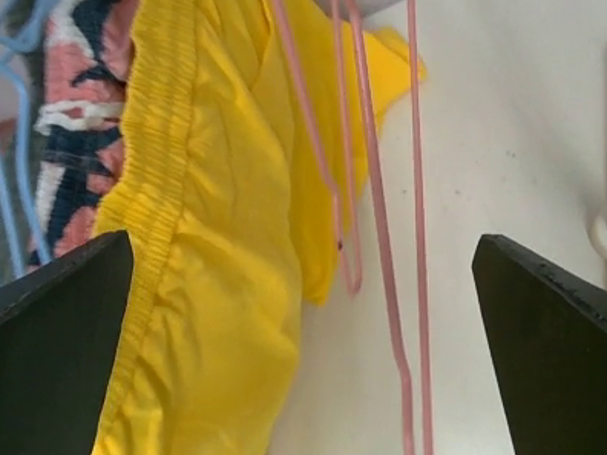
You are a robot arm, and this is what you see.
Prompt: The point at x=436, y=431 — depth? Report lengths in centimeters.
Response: Somewhere near 55.5 centimeters.

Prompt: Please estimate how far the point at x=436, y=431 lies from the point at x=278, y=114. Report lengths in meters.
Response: approx 0.321 meters

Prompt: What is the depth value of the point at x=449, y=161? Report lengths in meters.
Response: About 0.628 meters from the camera.

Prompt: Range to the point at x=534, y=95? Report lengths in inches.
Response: It's 24.1 inches away.

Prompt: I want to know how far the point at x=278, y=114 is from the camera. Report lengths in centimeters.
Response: The point at x=278, y=114 sits about 45.6 centimeters away.

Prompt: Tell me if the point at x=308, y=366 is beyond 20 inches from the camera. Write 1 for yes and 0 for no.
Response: 1

